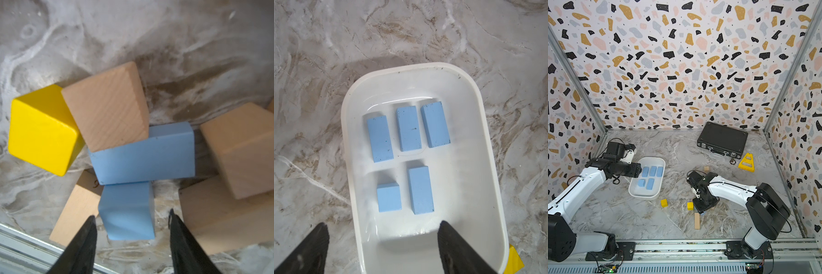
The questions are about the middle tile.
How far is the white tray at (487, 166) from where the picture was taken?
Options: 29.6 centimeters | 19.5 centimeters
19.5 centimeters
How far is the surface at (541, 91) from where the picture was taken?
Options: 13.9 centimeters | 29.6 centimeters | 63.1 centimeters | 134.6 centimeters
29.6 centimeters
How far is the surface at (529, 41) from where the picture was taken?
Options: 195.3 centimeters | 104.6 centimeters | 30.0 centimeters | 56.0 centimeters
30.0 centimeters
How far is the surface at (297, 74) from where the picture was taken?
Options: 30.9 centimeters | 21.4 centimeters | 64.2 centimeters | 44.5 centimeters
21.4 centimeters
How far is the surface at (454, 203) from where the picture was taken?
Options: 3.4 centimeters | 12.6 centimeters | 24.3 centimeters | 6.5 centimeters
24.3 centimeters
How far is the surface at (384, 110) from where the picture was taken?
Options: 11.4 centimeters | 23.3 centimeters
23.3 centimeters
